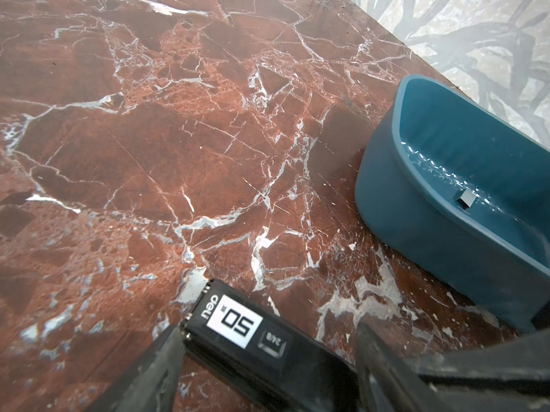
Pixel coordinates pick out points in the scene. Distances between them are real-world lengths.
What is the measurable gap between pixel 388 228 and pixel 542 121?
0.524 metres

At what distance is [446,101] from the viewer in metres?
0.230

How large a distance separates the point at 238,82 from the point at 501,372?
0.258 m

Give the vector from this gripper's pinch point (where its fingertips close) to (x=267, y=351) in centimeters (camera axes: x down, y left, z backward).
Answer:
(0.5, 0.0, 0.0)

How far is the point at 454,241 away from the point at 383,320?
6.6 cm

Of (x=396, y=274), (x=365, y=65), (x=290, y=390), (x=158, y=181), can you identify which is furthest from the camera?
(x=365, y=65)

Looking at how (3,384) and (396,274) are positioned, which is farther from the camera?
(396,274)

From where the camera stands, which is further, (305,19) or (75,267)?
(305,19)

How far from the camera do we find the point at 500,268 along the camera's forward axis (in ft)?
0.477

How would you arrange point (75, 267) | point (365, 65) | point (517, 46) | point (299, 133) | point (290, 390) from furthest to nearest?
1. point (517, 46)
2. point (365, 65)
3. point (299, 133)
4. point (75, 267)
5. point (290, 390)

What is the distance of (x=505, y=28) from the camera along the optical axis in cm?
42.9

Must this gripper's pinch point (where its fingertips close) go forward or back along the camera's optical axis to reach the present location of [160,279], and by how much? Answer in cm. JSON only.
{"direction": "forward", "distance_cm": 3.4}

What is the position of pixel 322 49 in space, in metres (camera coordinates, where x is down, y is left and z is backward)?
(-0.215, -0.069, -0.340)

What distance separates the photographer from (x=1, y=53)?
0.538 feet

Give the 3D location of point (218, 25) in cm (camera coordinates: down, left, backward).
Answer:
(-20.7, 6.9, -28.0)

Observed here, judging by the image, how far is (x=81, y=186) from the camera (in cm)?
13.8

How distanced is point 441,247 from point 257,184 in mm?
131

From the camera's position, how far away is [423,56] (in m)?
0.523

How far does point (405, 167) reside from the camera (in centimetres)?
14.0

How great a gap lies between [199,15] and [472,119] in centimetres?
32.0

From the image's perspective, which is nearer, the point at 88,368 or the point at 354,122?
the point at 88,368

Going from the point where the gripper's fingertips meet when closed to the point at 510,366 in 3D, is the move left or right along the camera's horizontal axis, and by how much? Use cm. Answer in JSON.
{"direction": "right", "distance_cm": 7.9}

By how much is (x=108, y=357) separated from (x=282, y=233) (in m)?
0.114

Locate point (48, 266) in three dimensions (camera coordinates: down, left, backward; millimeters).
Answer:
(29, 115, -114)

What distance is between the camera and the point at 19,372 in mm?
94

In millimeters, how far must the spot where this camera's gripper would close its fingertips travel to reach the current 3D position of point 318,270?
77

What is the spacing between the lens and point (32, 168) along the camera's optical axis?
13.4cm
